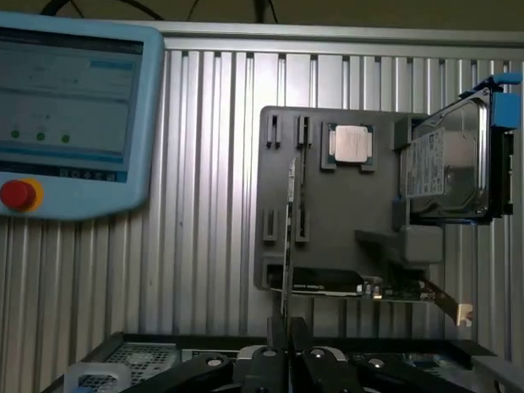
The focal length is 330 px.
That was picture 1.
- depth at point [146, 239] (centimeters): 39.6
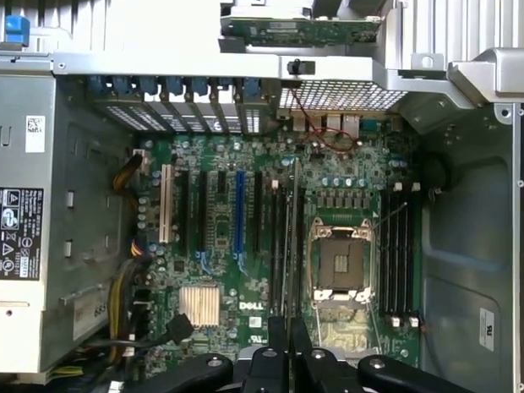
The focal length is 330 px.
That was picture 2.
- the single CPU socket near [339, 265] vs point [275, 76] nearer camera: point [275, 76]
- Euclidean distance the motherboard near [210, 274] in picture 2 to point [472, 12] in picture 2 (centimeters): 45.3
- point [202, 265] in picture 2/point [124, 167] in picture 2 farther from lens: point [202, 265] in picture 2
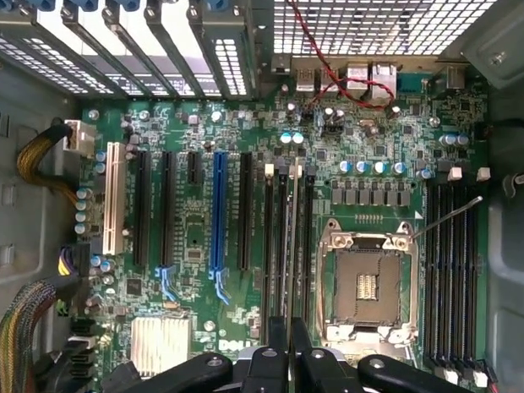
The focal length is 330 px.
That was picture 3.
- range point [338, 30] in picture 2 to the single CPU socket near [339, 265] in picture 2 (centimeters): 25.0
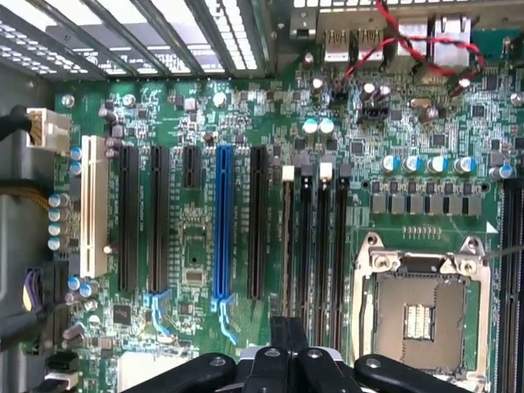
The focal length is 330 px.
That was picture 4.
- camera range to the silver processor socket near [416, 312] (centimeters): 19.3
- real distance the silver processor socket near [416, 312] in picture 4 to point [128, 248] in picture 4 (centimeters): 17.8
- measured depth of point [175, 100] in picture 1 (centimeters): 40.6
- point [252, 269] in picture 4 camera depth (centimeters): 19.9
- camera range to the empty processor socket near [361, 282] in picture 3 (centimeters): 25.6
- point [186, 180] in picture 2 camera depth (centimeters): 37.1
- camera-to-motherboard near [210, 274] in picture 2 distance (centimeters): 37.5
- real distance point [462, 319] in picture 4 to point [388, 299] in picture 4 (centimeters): 4.3
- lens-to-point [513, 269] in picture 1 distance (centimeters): 40.3
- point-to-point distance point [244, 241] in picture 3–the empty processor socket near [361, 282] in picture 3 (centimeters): 9.5
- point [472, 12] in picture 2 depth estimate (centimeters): 41.5
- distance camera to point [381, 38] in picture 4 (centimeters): 18.0
